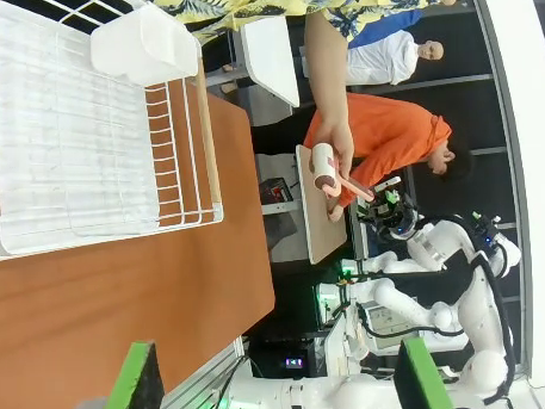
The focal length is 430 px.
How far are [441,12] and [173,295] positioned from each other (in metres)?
3.623

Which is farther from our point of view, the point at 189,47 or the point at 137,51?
the point at 189,47

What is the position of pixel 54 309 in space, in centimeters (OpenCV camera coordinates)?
(-26.8, 12.5, 47.3)

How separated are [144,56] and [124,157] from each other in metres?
0.186

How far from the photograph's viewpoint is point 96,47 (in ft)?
1.779

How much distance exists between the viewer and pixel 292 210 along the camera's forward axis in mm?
2258

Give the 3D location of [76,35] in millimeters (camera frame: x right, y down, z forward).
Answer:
(-293, -258, 573)

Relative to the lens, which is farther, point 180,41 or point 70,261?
point 180,41

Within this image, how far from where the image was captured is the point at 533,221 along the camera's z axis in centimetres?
313.1

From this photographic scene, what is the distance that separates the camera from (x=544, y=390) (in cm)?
295.8

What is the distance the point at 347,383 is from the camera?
0.964 meters

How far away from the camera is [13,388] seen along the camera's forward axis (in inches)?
15.13

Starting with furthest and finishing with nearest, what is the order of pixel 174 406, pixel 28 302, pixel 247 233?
pixel 247 233, pixel 174 406, pixel 28 302

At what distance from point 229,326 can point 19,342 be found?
58.7 cm

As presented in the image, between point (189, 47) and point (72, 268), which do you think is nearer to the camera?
point (72, 268)

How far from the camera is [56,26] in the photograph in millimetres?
528

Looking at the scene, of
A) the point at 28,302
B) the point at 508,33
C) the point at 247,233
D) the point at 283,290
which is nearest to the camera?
the point at 28,302

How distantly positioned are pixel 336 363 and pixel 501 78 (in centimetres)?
269.6

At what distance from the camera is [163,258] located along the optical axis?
737mm

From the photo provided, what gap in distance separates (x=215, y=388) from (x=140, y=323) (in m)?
0.447

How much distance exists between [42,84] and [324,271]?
72.65 inches

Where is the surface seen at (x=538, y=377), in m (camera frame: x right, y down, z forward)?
(2.361, 1.494, 3.100)

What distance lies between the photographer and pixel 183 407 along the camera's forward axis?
0.844m
